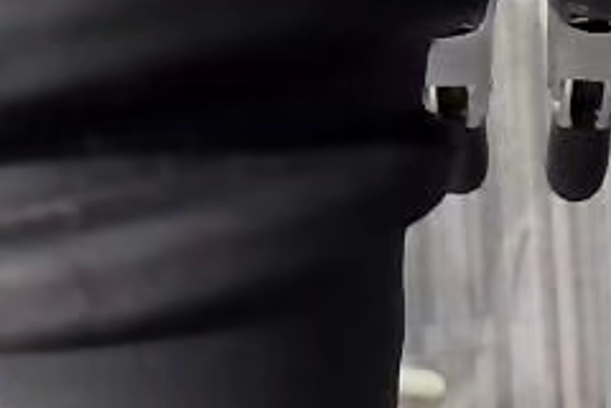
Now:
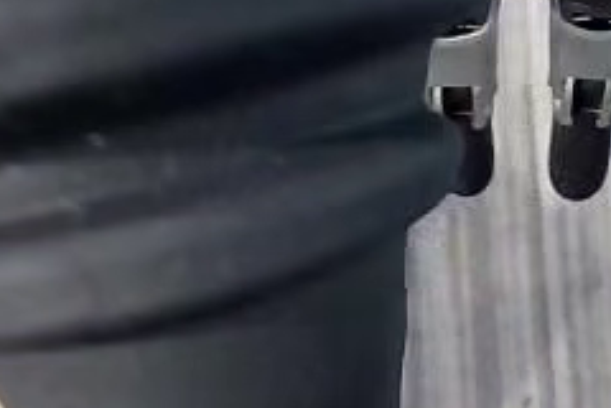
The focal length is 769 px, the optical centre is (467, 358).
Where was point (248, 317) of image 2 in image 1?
on the gripper
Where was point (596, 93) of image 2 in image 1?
on the gripper
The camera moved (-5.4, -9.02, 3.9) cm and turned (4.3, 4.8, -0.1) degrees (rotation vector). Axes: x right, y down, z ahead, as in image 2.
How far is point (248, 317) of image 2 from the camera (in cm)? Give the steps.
Match in image 1: it moves with the camera, so can't triangulate
Depth by eye ≈ 5.0 cm
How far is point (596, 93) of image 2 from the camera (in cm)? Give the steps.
Match in image 1: it moves with the camera, so can't triangulate
Depth by eye ≈ 16.1 cm
